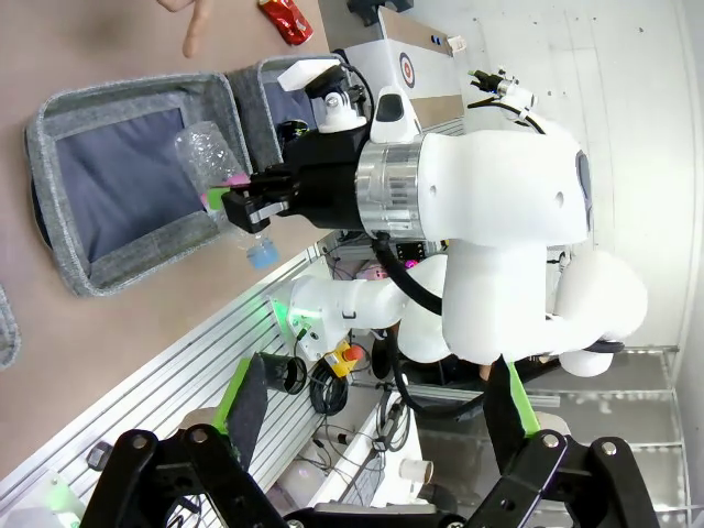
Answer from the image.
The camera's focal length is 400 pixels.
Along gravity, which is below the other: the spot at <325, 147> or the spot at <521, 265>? the spot at <325, 147>
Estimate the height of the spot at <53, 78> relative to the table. 0.000 m
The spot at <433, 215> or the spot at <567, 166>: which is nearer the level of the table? the spot at <433, 215>
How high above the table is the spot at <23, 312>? 0.000 m
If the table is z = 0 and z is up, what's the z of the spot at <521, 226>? 0.453 m
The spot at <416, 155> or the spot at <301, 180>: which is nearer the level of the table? the spot at <301, 180>
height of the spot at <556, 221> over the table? 0.479 m
